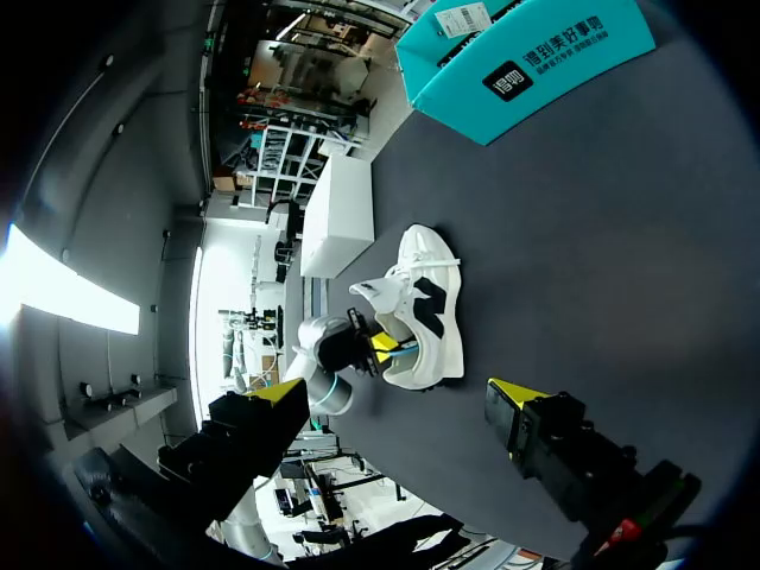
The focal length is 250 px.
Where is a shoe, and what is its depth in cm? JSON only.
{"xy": [412, 299], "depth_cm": 38.1}
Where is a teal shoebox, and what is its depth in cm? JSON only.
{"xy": [468, 95], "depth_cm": 25.3}
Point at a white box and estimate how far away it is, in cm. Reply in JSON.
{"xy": [339, 226], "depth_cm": 64.2}
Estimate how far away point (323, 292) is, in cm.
114.1
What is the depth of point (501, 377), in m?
0.322
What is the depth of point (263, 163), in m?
3.187
